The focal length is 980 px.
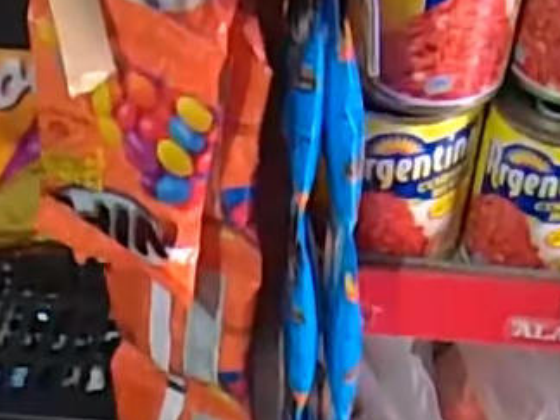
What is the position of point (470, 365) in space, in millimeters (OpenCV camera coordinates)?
(137, 112, 699)

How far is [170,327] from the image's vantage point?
35.2cm

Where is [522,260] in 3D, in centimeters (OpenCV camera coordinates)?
(9.6, 2.0, 38.2)

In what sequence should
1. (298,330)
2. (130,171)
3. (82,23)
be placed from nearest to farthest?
(82,23) < (130,171) < (298,330)

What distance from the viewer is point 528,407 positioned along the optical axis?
0.616 m

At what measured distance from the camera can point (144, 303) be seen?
35.2cm

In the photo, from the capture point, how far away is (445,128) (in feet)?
1.148

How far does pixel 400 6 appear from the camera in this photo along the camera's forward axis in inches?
12.44

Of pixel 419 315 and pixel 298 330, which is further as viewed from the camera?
pixel 419 315

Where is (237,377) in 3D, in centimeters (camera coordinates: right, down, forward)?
(-1.5, 6.0, 35.6)

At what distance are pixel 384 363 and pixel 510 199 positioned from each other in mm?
254

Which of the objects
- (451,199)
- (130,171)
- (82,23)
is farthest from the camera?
(451,199)

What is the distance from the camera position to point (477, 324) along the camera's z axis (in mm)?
396

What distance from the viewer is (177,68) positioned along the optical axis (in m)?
0.265

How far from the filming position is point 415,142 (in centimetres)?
35.0

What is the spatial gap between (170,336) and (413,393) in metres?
0.274

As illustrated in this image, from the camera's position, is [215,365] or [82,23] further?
[215,365]

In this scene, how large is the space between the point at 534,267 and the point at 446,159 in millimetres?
61

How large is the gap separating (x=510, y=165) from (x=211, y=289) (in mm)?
119

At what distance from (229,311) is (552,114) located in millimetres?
138

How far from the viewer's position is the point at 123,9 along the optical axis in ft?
0.871

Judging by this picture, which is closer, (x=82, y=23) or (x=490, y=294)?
(x=82, y=23)

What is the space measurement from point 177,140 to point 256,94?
0.026 metres
